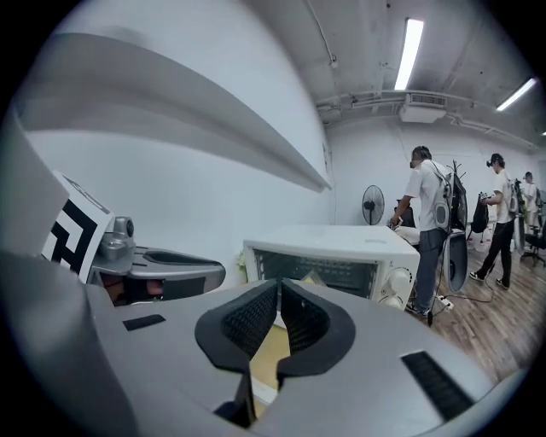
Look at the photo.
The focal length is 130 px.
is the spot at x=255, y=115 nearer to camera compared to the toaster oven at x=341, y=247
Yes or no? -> No.
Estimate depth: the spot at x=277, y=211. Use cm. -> 89.6 cm.
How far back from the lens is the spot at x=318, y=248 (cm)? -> 25.4 cm.
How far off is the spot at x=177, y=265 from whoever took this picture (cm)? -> 9.7 cm.
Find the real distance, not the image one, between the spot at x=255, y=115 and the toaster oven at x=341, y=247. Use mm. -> 560 mm.
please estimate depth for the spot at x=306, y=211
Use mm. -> 1501 mm.
